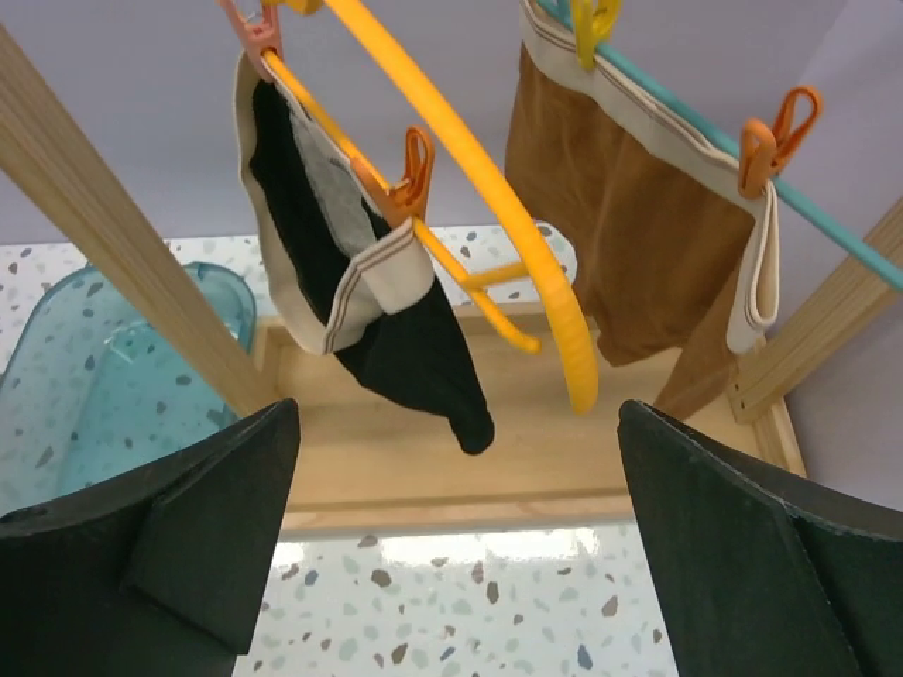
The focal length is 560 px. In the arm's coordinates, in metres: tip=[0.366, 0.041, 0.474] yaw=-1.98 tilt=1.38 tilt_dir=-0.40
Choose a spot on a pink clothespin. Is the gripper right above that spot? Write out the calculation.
Pink clothespin: at (258, 35)
Where the gripper would land: (472, 585)
Gap right in the picture ≈ -0.109 m
Gap up in the picture ≈ 0.229 m
Picture right, in the arm's axes = (cos(yaw), sin(yaw)) = (cos(-1.98), sin(-1.98)) = (-0.398, -0.917)
Picture up, in the arm's axes = (-sin(yaw), cos(yaw)) = (0.917, -0.398)
Move = gap right × picture right + gap up × picture up = -0.109 × (-0.398, -0.917) + 0.229 × (0.917, -0.398) = (0.253, 0.009) m
Target = tip + move = (0.366, 0.041) + (0.253, 0.009) = (0.619, 0.050) m
Length of the move = √(0.253² + 0.009²) = 0.253 m
Lined up (within 0.02 m)? 0.253 ≥ 0.02, so no
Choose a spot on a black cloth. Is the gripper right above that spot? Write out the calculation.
Black cloth: at (412, 356)
Where the gripper would land: (472, 585)
Gap right in the picture ≈ -0.032 m
Gap up in the picture ≈ 0.096 m
Picture right, in the arm's axes = (cos(yaw), sin(yaw)) = (cos(-1.98), sin(-1.98)) = (-0.398, -0.917)
Picture up, in the arm's axes = (-sin(yaw), cos(yaw)) = (0.917, -0.398)
Move = gap right × picture right + gap up × picture up = -0.032 × (-0.398, -0.917) + 0.096 × (0.917, -0.398) = (0.101, -0.009) m
Target = tip + move = (0.366, 0.041) + (0.101, -0.009) = (0.467, 0.032) m
Length of the move = √(0.101² + (-0.009)²) = 0.101 m
Lined up (within 0.02 m)? 0.101 ≥ 0.02, so no
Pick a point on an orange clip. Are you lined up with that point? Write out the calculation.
Orange clip: at (766, 147)
Where the gripper would land: (472, 585)
Gap right in the picture ≈ 0.130 m
Gap up in the picture ≈ 0.133 m
Picture right, in the arm's axes = (cos(yaw), sin(yaw)) = (cos(-1.98), sin(-1.98)) = (-0.398, -0.917)
Picture up, in the arm's axes = (-sin(yaw), cos(yaw)) = (0.917, -0.398)
Move = gap right × picture right + gap up × picture up = 0.130 × (-0.398, -0.917) + 0.133 × (0.917, -0.398) = (0.070, -0.172) m
Target = tip + move = (0.366, 0.041) + (0.070, -0.172) = (0.436, -0.131) m
Length of the move = √(0.070² + (-0.172)²) = 0.186 m
Lined up (within 0.02 m)? 0.186 ≥ 0.02, so no
